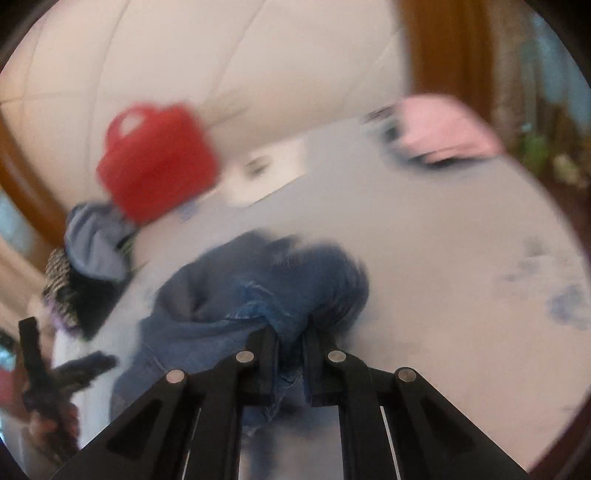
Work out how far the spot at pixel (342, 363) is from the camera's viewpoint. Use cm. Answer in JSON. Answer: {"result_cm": 6.8}
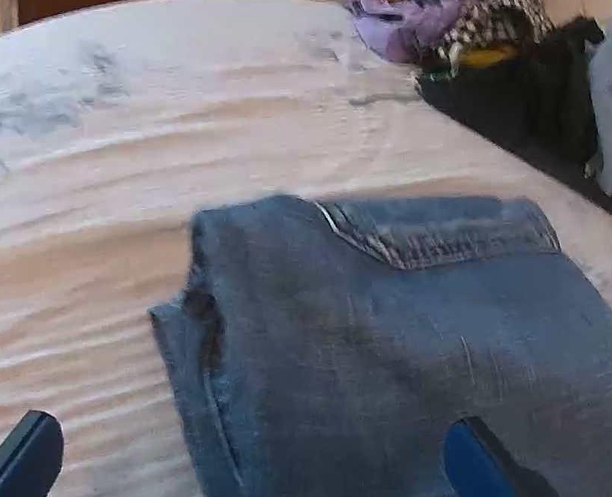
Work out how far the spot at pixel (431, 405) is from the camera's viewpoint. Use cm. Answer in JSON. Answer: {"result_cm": 13.5}
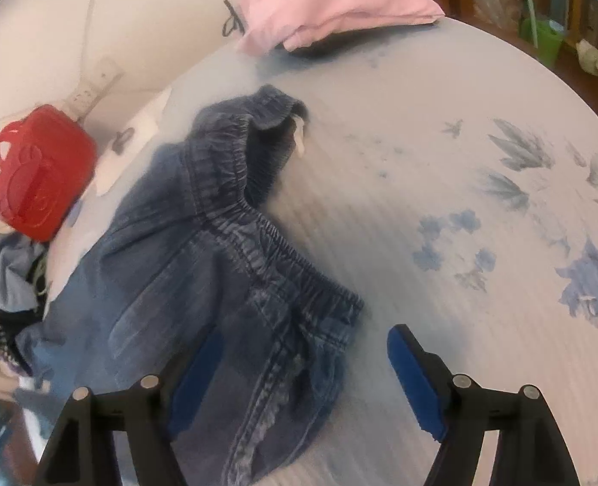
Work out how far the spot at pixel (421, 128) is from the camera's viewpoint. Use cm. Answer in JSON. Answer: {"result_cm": 19.0}
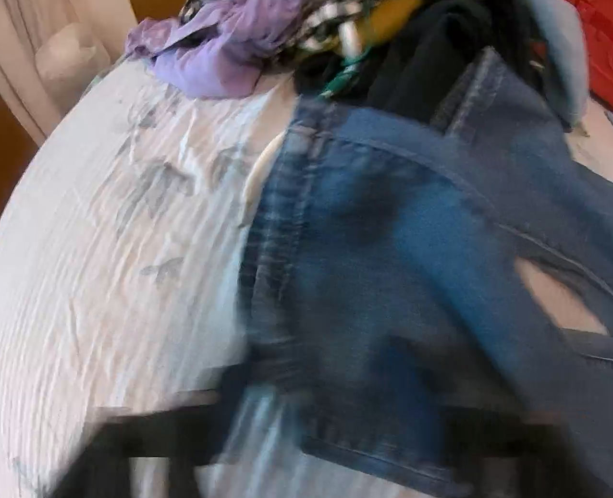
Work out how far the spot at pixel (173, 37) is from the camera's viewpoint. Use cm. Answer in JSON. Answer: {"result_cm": 20.1}
